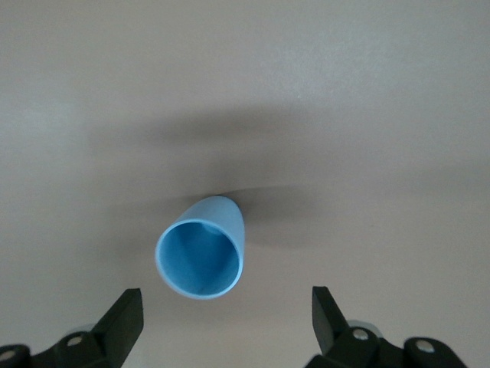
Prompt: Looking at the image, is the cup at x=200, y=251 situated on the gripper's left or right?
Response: Left

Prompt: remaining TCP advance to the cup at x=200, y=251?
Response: ~16.7 centimeters

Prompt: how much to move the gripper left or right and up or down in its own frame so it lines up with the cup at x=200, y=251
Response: Left: 4.0 centimeters, then down: 3.4 centimeters

